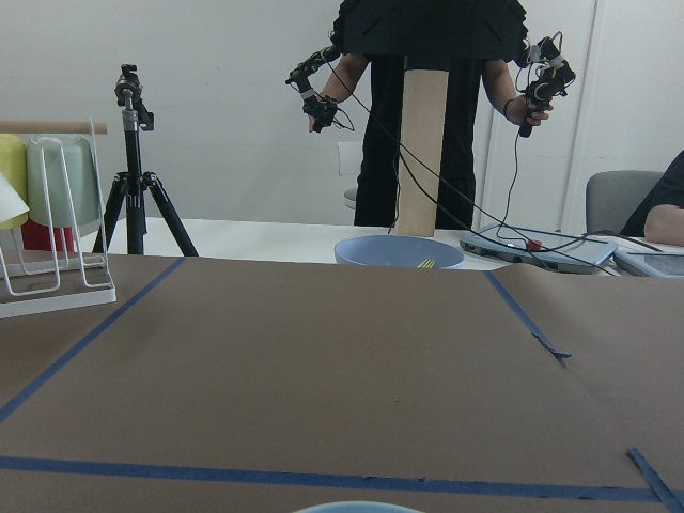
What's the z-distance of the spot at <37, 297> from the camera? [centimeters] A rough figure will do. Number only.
48
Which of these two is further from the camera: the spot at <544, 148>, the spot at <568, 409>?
spot at <544, 148>
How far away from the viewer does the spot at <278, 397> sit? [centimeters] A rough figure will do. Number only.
35
